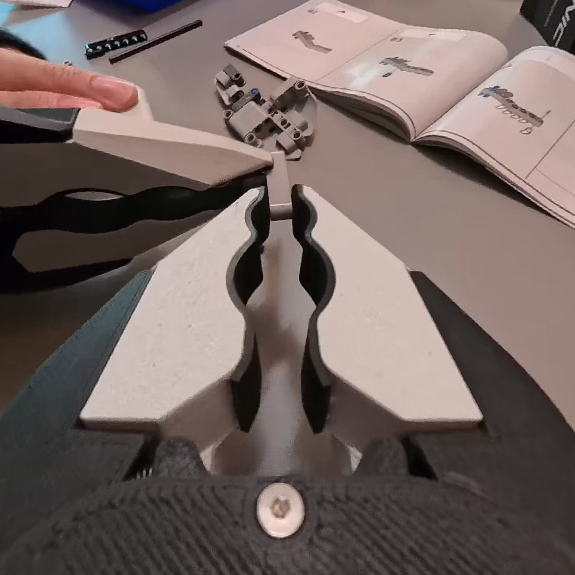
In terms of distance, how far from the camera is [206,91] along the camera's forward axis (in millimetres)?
296

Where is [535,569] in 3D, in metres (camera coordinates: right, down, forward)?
(0.027, 0.030, 0.051)

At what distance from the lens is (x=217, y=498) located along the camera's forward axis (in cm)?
5.5

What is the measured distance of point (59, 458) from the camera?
62 millimetres

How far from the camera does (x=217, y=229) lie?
107 mm

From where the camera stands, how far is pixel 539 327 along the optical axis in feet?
0.625

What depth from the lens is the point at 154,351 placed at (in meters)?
0.077

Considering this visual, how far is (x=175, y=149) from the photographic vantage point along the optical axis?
0.412ft

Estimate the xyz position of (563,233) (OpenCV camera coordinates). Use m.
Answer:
(0.145, -0.031, 0.214)

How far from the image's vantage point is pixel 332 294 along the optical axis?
0.089 meters

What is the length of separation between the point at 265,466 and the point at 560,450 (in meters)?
0.123

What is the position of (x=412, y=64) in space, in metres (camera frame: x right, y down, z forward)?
(0.090, -0.163, 0.274)

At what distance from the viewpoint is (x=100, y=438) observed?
65 millimetres
